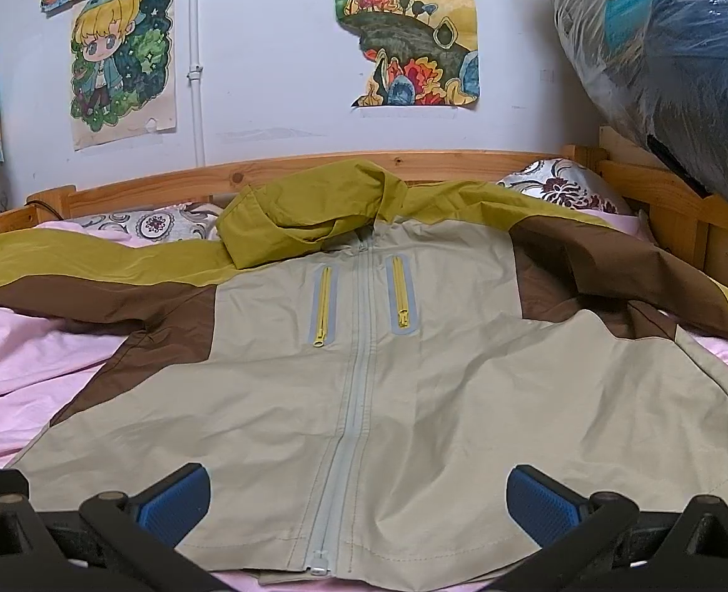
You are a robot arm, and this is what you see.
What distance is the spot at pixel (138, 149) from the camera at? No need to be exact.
Somewhere near 87 cm.
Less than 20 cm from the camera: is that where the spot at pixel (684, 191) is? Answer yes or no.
no
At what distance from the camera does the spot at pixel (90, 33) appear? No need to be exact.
Around 78 cm.
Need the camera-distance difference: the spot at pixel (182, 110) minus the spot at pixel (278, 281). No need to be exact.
Just about 22 cm.
